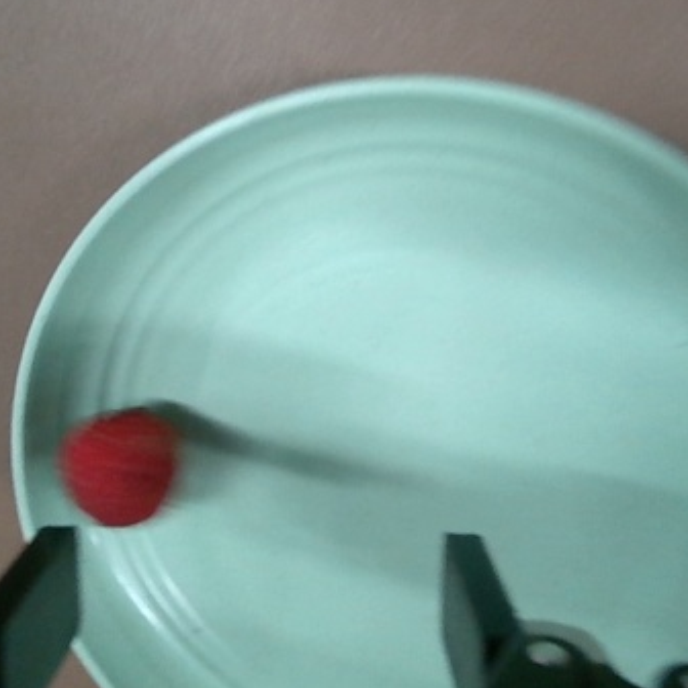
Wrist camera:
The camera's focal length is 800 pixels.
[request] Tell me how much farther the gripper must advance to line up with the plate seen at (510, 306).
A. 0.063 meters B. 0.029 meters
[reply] B.
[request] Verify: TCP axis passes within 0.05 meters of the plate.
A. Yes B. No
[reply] B.
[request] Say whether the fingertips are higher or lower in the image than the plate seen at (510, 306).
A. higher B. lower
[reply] B.
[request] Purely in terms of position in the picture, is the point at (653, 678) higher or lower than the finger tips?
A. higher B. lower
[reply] B.
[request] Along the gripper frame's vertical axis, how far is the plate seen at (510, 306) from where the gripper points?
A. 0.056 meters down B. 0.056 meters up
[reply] B.
